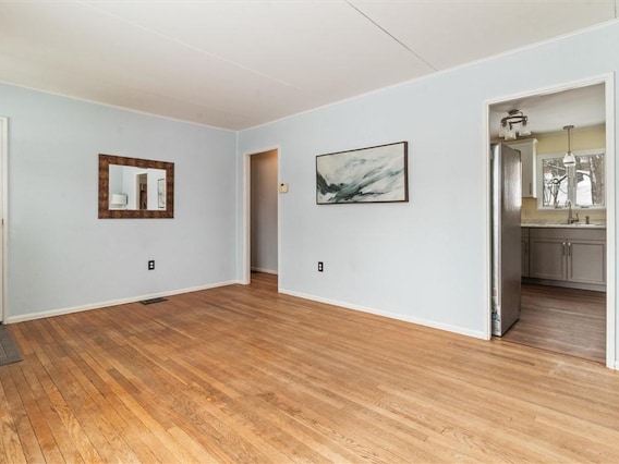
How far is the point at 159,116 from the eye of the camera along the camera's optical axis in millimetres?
4531

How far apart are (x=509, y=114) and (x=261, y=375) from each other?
4008mm

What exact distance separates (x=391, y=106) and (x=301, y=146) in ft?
4.44

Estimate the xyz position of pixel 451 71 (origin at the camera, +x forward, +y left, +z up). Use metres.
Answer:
(3.24, -1.30, 1.48)

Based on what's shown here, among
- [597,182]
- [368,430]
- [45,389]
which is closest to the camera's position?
[368,430]

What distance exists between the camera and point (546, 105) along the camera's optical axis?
13.4 ft

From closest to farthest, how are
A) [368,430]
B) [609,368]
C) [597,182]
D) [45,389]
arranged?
[368,430], [45,389], [609,368], [597,182]

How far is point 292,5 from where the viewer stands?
2.20 m

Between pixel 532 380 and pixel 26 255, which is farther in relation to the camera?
pixel 26 255

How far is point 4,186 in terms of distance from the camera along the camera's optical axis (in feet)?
10.9

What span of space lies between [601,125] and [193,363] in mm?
6176

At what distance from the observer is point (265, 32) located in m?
2.50

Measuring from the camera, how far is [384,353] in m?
2.75

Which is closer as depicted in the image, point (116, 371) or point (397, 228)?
point (116, 371)

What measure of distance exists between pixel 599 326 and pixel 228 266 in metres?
4.54

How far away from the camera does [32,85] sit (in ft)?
11.2

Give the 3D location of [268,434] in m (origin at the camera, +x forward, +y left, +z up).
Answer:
(1.72, 0.21, -1.01)

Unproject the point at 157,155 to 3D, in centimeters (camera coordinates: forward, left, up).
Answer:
(453, 203, 103)

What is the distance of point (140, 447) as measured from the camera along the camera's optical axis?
1.58 m

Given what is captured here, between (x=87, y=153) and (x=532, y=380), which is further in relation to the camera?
(x=87, y=153)

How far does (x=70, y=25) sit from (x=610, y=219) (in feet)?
13.2

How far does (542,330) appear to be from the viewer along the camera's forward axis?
332cm

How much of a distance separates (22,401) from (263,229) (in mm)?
5153
